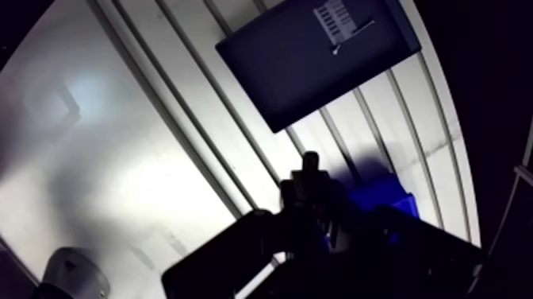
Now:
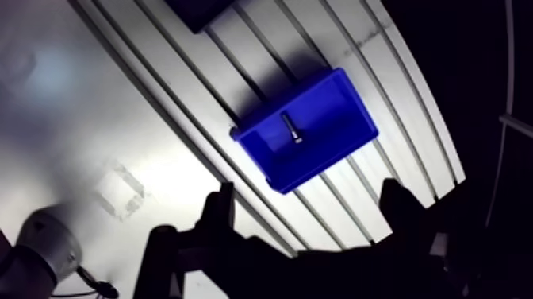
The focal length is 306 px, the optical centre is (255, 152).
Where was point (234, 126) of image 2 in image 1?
hidden
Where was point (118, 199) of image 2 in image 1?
[161, 259]
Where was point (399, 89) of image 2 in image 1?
[449, 196]
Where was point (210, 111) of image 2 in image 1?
[271, 199]
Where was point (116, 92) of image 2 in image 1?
[174, 167]
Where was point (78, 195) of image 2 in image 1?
[117, 247]
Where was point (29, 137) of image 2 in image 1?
[66, 185]
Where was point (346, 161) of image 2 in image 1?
hidden
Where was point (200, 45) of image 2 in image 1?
[273, 136]
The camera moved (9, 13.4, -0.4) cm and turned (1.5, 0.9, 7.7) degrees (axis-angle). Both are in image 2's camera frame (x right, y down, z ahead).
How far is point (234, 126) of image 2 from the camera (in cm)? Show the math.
Same point in image 1: hidden, so can't triangulate
Depth by eye ≈ 44.2 cm
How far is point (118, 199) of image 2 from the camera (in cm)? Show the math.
Same point in image 1: (161, 259)
Lens distortion: too large to triangulate
Depth by eye ≈ 47.7 cm
